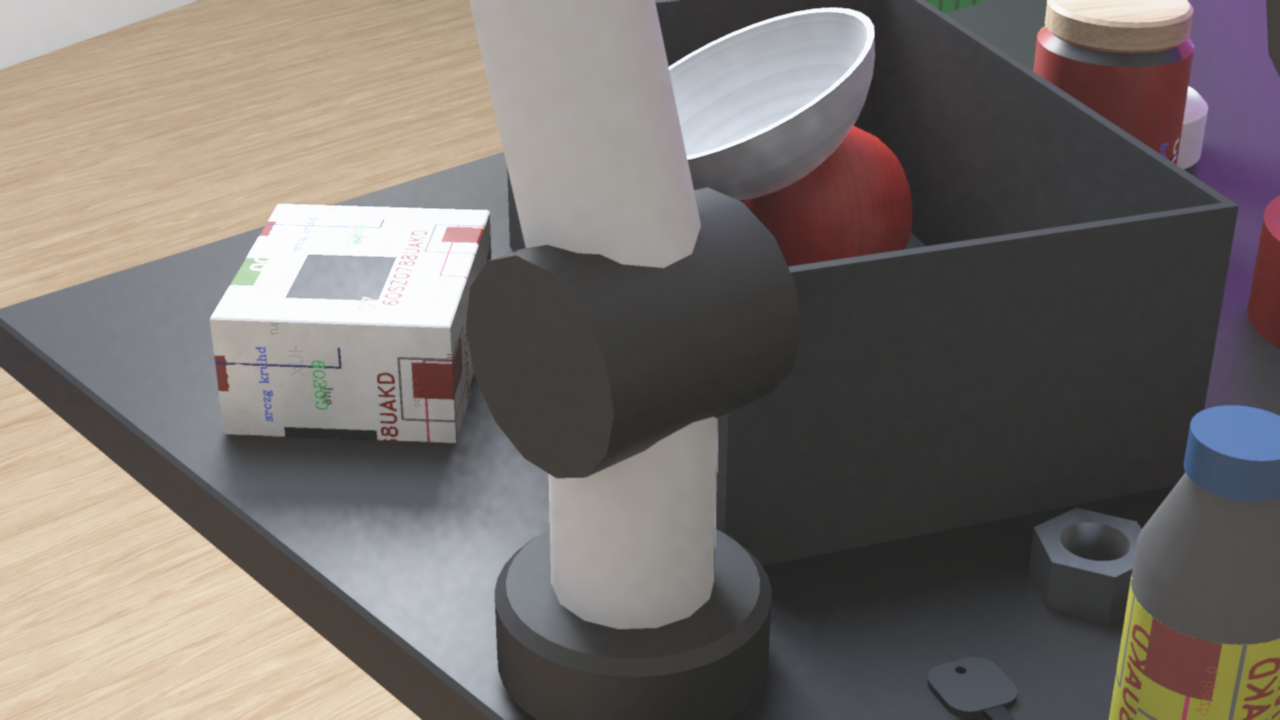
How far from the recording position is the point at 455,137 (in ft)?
10.96

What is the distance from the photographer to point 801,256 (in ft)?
2.76

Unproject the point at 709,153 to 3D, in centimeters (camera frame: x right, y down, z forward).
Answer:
(2.9, -8.5, 76.9)

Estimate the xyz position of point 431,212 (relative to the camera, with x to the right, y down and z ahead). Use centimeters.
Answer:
(-9.4, -6.6, 84.0)

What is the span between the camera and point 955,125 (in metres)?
0.88

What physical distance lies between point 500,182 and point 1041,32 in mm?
296

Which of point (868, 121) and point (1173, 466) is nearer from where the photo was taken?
point (1173, 466)

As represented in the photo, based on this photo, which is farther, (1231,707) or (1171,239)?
(1171,239)

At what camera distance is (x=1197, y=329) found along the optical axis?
2.326 ft

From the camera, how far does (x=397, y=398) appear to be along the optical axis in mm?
760

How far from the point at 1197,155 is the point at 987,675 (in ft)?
1.60

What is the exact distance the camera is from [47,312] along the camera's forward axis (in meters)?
0.87

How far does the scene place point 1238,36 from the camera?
122.7 centimetres

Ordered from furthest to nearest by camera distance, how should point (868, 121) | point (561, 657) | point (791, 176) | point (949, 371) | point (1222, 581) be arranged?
point (868, 121) → point (791, 176) → point (949, 371) → point (561, 657) → point (1222, 581)

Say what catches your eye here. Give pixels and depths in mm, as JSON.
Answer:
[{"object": "bowl", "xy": [766, 92], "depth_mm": 869}, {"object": "nut", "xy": [1084, 564], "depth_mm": 659}]

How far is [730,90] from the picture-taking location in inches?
34.39

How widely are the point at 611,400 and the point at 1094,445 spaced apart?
0.26 meters

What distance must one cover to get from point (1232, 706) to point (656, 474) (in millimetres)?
180
